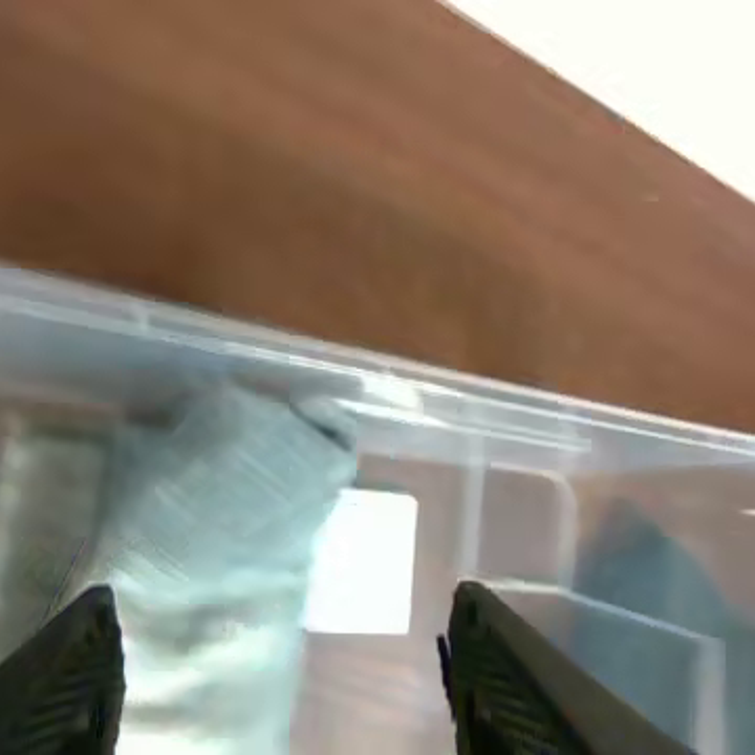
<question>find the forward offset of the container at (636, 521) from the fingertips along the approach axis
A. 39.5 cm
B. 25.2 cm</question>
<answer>B. 25.2 cm</answer>
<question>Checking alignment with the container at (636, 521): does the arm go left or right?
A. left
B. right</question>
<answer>B. right</answer>
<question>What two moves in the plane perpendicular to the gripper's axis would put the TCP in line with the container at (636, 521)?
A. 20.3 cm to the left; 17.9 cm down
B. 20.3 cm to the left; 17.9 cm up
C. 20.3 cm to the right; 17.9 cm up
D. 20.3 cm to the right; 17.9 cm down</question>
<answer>D. 20.3 cm to the right; 17.9 cm down</answer>
